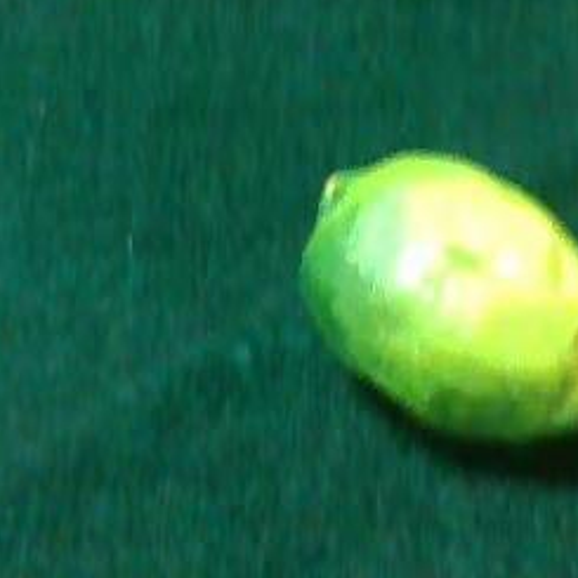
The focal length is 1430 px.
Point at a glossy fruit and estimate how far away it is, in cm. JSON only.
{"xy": [454, 293], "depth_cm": 33.9}
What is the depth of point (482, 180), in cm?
35.9
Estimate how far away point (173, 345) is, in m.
0.396
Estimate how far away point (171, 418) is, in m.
0.385
